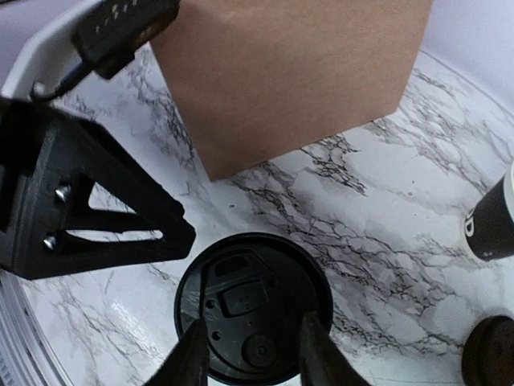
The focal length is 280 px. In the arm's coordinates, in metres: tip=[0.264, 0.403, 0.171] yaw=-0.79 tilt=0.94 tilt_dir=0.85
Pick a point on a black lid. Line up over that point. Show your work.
Black lid: at (254, 283)
Going straight down, the gripper lands at: (259, 329)
Gap right in the image ≈ -0.002 m
Gap up in the image ≈ 0.023 m
Image right, in the arm's axes = (cos(yaw), sin(yaw)) = (cos(-0.79), sin(-0.79)) = (0.704, -0.710)
Image up, in the arm's axes = (-sin(yaw), cos(yaw)) = (0.710, 0.704)
Move = gap right · image right + gap up · image up = -0.002 · (0.704, -0.710) + 0.023 · (0.710, 0.704) = (0.015, 0.018) m
Goal = tip + move = (0.264, 0.403) + (0.015, 0.018) = (0.279, 0.421) m
Length of the move = √(0.015² + 0.018²) = 0.023 m
Already lined up (within 0.02 m)? 0.023 ≥ 0.02, so no
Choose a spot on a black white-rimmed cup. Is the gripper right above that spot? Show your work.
Black white-rimmed cup: at (487, 227)
Going straight down, the gripper lands at: (259, 329)
Gap right in the image ≈ 0.216 m
Gap up in the image ≈ 0.060 m
Image right, in the arm's axes = (cos(yaw), sin(yaw)) = (cos(-0.79), sin(-0.79)) = (0.704, -0.710)
Image up, in the arm's axes = (-sin(yaw), cos(yaw)) = (0.710, 0.704)
Move = gap right · image right + gap up · image up = 0.216 · (0.704, -0.710) + 0.060 · (0.710, 0.704) = (0.195, -0.111) m
Goal = tip + move = (0.264, 0.403) + (0.195, -0.111) = (0.459, 0.292) m
Length of the move = √(0.195² + (-0.111)²) = 0.224 m
Lined up (within 0.02 m)? 0.224 ≥ 0.02, so no
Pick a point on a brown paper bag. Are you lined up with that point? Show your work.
Brown paper bag: at (268, 76)
Going straight down, the gripper lands at: (259, 329)
Gap right in the image ≈ 0.012 m
Gap up in the image ≈ 0.188 m
Image right, in the arm's axes = (cos(yaw), sin(yaw)) = (cos(-0.79), sin(-0.79)) = (0.704, -0.710)
Image up, in the arm's axes = (-sin(yaw), cos(yaw)) = (0.710, 0.704)
Move = gap right · image right + gap up · image up = 0.012 · (0.704, -0.710) + 0.188 · (0.710, 0.704) = (0.142, 0.124) m
Goal = tip + move = (0.264, 0.403) + (0.142, 0.124) = (0.406, 0.527) m
Length of the move = √(0.142² + 0.124²) = 0.189 m
Lined up (within 0.02 m)? 0.189 ≥ 0.02, so no
